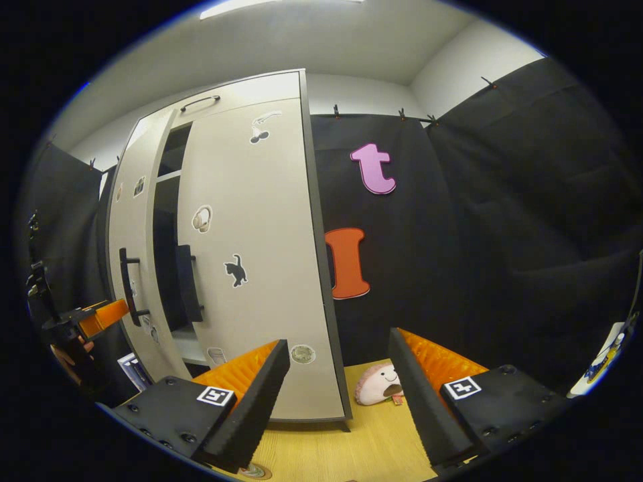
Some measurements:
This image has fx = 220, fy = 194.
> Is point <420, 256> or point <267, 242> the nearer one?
Point <267, 242>.
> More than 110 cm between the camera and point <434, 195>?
Nope.
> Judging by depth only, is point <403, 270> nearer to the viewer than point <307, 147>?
Nope.
